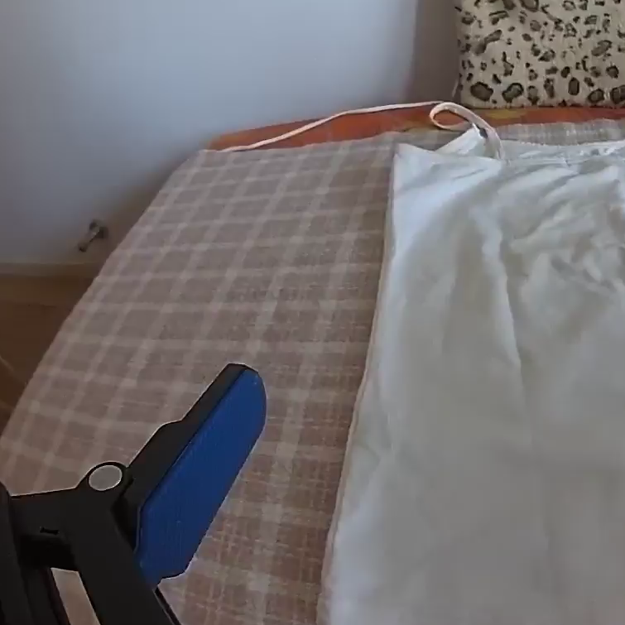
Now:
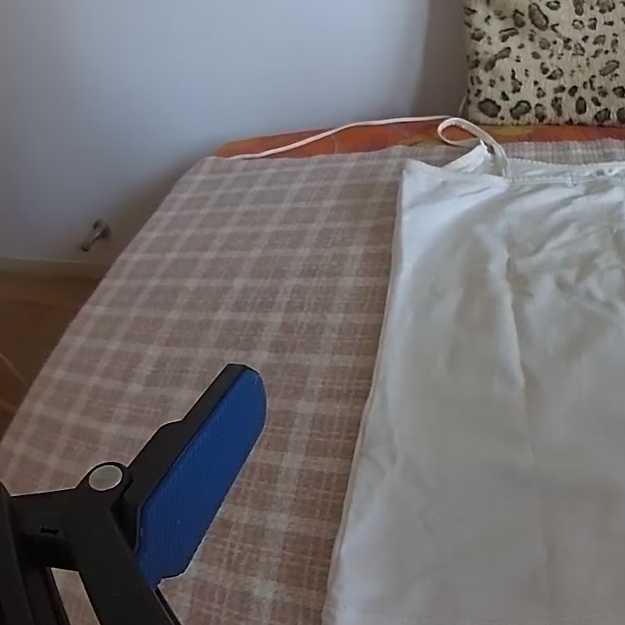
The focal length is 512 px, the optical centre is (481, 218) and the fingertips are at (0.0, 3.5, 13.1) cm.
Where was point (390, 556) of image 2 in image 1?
[387, 546]
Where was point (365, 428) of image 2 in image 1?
[358, 415]
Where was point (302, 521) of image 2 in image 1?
[296, 511]
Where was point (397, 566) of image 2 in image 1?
[394, 556]
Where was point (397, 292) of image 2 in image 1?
[390, 277]
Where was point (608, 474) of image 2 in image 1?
[609, 454]
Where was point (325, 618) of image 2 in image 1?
[320, 611]
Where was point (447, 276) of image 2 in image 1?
[441, 259]
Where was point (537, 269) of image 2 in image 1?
[533, 249]
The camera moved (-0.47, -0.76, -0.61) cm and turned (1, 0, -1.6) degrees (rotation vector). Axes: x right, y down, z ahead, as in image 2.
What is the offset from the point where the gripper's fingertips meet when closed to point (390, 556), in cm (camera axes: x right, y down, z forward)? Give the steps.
Match in image 1: (387, 546)
Lens distortion: too large to triangulate
Depth by eye ≈ 19.7 cm
Right of the camera ≈ -4.2 cm
Down from the camera ≈ 15.7 cm
From the fingertips = (right, down, depth) − fingertips = (-4.2, 15.7, 19.7) − (0.0, 3.5, 13.1) = (-4.2, 12.2, 6.6) cm
Between the fingers? no
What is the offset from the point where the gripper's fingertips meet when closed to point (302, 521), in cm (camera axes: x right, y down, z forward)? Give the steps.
Match in image 1: (296, 511)
Lens distortion: too large to triangulate
Depth by eye ≈ 21.7 cm
Right of the camera ≈ -9.2 cm
Down from the camera ≈ 15.5 cm
From the fingertips = (right, down, depth) − fingertips = (-9.2, 15.5, 21.7) − (0.0, 3.5, 13.1) = (-9.2, 12.0, 8.6) cm
Between the fingers? no
